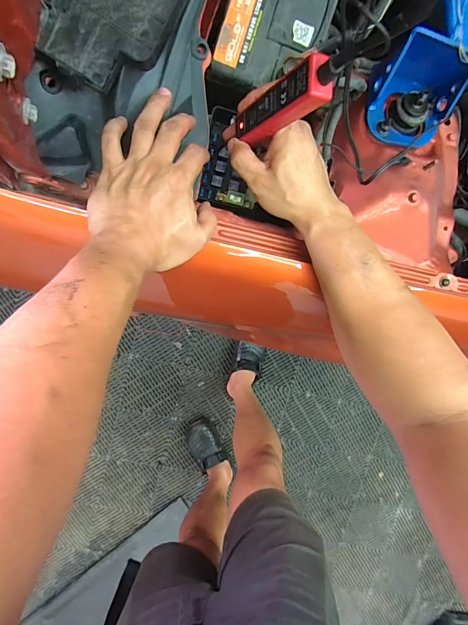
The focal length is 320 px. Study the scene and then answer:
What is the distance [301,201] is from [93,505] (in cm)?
138.1

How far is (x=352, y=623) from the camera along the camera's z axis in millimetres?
1445

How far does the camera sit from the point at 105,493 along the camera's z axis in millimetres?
1236

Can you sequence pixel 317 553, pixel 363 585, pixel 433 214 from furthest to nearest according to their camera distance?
pixel 363 585 > pixel 317 553 > pixel 433 214

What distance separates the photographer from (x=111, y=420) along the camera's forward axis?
1189 millimetres

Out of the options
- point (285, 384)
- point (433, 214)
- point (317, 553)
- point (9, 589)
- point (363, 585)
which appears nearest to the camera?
point (9, 589)

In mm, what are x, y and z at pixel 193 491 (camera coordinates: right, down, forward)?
(-160, 698, 1259)

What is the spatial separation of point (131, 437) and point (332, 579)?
1109 millimetres

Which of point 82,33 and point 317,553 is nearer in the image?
point 82,33

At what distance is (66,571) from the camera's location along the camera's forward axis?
126.8cm

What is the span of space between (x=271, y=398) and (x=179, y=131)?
1064mm

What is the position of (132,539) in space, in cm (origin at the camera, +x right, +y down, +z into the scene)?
(-40.1, 89.5, 126.9)

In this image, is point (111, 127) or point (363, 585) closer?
point (111, 127)

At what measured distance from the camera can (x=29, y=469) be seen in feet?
0.44

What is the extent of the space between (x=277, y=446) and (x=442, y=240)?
581 mm

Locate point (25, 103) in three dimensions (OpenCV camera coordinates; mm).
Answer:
(-149, -149, 230)

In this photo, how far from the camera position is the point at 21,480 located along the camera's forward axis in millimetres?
130

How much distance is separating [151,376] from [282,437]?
0.56 m

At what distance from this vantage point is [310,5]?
0.38 meters

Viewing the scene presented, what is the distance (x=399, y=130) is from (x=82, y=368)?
0.51 meters

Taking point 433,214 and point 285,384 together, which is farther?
point 285,384

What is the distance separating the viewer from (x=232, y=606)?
469 mm

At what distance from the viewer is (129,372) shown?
1.17m
